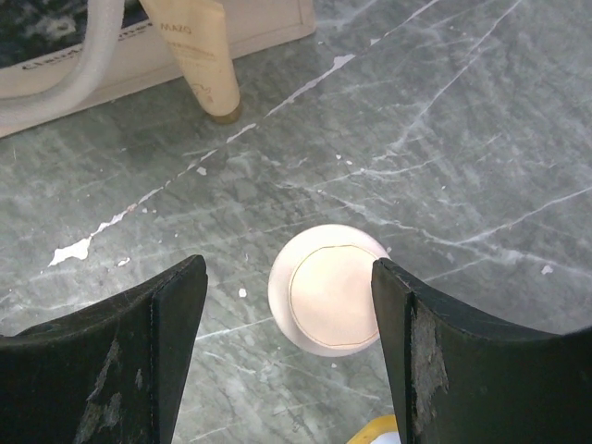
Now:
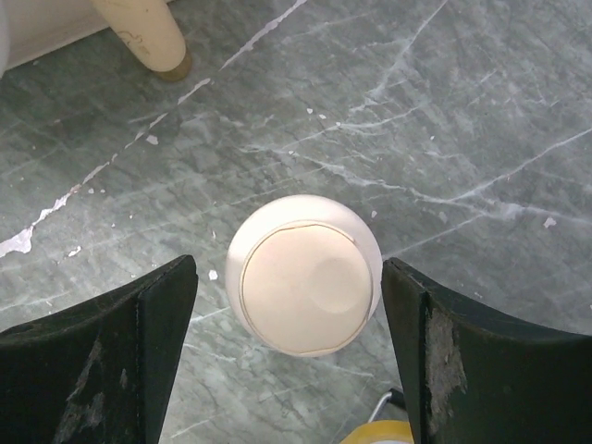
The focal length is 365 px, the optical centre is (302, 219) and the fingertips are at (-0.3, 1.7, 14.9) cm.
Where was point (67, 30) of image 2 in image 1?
[144, 78]
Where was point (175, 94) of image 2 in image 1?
[225, 135]
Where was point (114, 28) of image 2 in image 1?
[188, 80]
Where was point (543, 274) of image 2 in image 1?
[540, 317]
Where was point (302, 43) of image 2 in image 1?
[336, 101]
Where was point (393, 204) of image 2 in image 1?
[406, 243]
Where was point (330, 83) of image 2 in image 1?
[357, 135]
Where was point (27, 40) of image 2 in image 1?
[109, 84]
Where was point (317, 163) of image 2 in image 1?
[342, 202]
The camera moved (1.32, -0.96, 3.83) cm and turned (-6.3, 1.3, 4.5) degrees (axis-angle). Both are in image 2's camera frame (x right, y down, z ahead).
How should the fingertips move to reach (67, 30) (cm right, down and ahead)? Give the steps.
Same point in image 1: (144, 78)
Lens distortion: small
Without the rotation = (144, 78) rotated by (6.3, -1.3, -4.5) degrees = (113, 42)
Shift in x = 113 - 67 = 46 px
Pixels from centre = 113 - 302 = -189 px
Depth = (focal length * move right - pixels from centre * move ahead) / shift = (365 * 1.32 - (-189) * 3.83) / 46 = (481.8 - (-723.87)) / 46 = 1205.67 / 46 = 26.2 cm
Right of the camera ≈ -17.2 cm
Down from the camera ≈ -13.7 cm
From the fingertips = (right, down, depth) - fingertips = (-17.2, -13.7, 26.2) - (-0.3, 1.7, 14.9) = (-16.9, -15.4, 11.3) cm
Between the fingers? no
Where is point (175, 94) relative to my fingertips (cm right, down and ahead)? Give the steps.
Same point in image 1: (225, 135)
Lens distortion: small
Without the rotation = (225, 135) rotated by (6.3, -1.3, -4.5) degrees = (206, 98)
Shift in x = 206 - 175 = 31 px
Pixels from centre = 206 - 302 = -96 px
Depth = (focal length * move right - pixels from centre * move ahead) / shift = (365 * 1.32 - (-96) * 3.83) / 31 = (481.8 - (-367.68)) / 31 = 849.48 / 31 = 27.4 cm
Right of the camera ≈ -9.7 cm
Down from the camera ≈ -9.4 cm
From the fingertips = (right, down, depth) - fingertips = (-9.7, -9.4, 27.4) - (-0.3, 1.7, 14.9) = (-9.4, -11.1, 12.5) cm
Between the fingers? no
